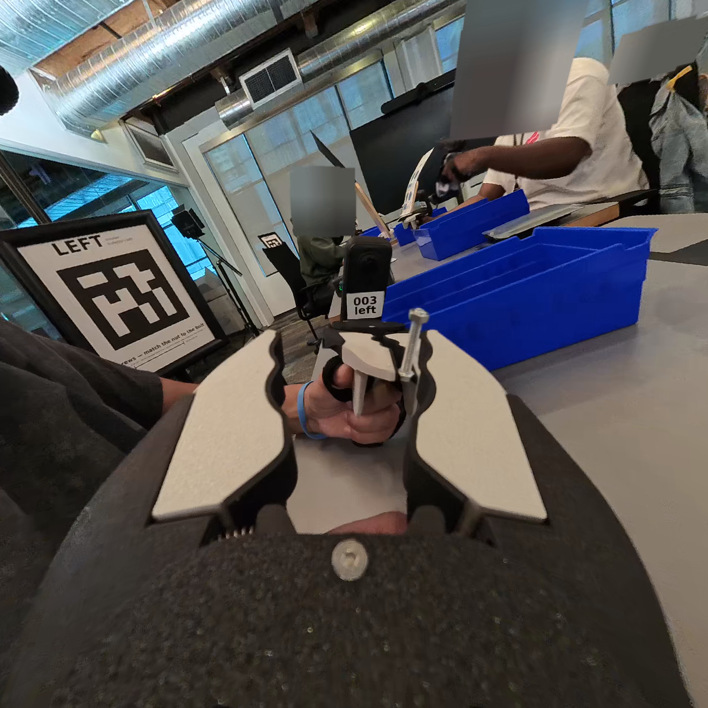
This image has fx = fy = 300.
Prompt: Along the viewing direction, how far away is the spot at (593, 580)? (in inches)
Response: 2.0 in

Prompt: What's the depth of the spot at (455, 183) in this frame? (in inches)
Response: 38.6 in

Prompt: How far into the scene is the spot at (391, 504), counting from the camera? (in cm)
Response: 25.5 cm

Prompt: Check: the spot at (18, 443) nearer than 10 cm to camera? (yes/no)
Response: no

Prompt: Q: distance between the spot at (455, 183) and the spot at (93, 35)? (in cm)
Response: 391.4 cm

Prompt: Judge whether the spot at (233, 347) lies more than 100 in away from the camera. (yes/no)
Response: yes

